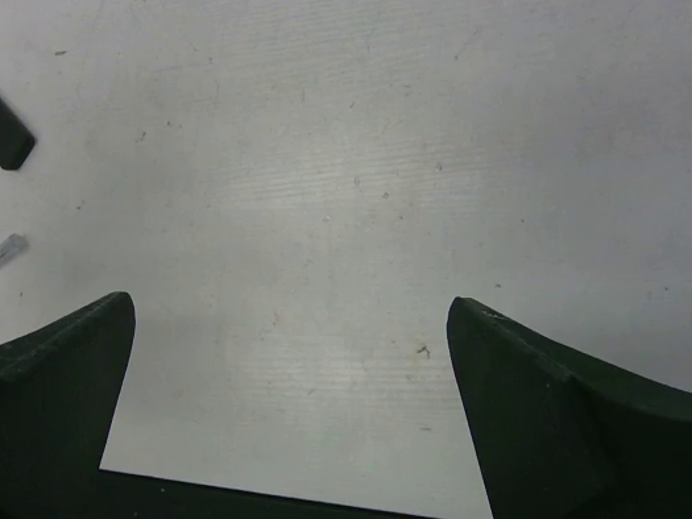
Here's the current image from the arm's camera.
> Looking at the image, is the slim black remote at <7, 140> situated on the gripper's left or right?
Left.
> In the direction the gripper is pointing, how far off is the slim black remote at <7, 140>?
0.264 m.
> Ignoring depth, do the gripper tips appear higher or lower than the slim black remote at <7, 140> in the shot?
Lower.
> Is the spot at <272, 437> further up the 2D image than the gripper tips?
No.
